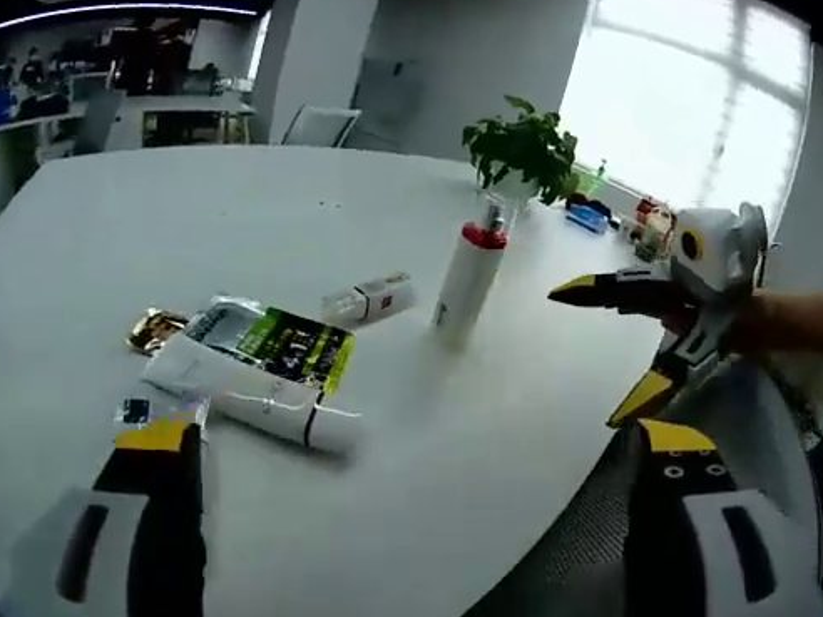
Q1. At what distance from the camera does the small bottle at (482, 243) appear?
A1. 328 millimeters

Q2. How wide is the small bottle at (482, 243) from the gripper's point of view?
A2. 44 millimeters

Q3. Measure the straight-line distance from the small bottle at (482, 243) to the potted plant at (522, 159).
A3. 726 millimeters

